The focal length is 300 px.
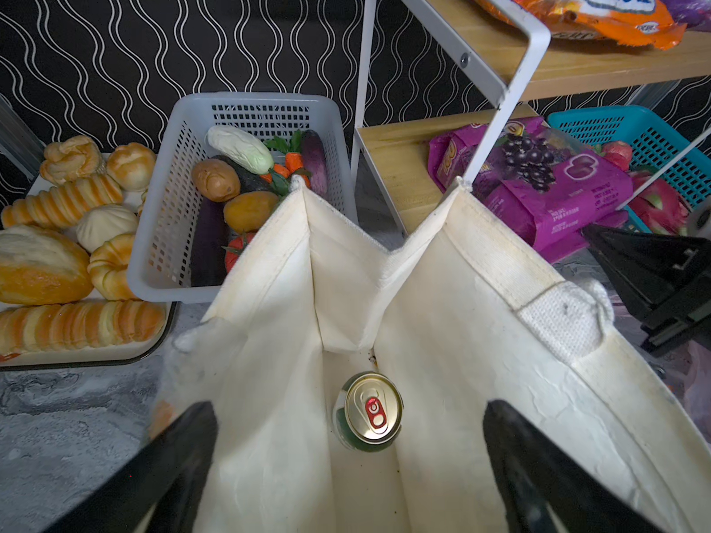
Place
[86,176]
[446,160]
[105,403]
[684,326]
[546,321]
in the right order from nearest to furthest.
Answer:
[546,321] < [684,326] < [446,160] < [105,403] < [86,176]

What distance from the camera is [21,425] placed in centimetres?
33.5

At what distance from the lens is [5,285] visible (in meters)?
0.35

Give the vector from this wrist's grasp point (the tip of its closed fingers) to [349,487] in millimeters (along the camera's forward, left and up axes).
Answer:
(251, 5, -185)

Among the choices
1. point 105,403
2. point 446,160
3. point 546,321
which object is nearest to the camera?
point 546,321

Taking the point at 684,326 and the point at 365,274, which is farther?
the point at 684,326

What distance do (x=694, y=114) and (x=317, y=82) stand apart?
750 mm

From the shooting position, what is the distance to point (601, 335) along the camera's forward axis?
16.1cm

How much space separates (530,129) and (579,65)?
15.8 centimetres

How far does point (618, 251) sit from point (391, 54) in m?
0.43

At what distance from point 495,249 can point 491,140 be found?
63 millimetres

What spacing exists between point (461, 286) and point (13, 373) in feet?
1.69

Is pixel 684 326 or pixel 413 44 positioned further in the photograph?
pixel 413 44

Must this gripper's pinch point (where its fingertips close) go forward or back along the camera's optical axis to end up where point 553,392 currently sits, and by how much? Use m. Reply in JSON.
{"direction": "forward", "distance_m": 0.091}

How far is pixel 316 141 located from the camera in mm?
507

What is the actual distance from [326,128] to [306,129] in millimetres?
47

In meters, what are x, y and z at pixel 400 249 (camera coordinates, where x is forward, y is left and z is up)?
(0.157, -0.023, 0.009)

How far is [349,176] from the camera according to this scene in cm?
42.4

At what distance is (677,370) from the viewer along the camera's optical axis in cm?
45.6

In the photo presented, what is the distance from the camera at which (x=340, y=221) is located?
15.6 centimetres

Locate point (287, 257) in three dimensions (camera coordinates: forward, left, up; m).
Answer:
(0.162, 0.037, 0.005)

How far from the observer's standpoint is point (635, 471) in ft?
0.56

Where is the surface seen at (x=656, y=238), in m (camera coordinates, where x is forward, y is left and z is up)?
(0.253, -0.253, 0.022)

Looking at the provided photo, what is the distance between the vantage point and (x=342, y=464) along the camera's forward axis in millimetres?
357

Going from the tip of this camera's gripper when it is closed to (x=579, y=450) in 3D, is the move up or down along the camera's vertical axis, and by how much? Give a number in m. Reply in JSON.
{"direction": "down", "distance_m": 0.057}

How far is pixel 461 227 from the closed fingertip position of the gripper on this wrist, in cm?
12.9
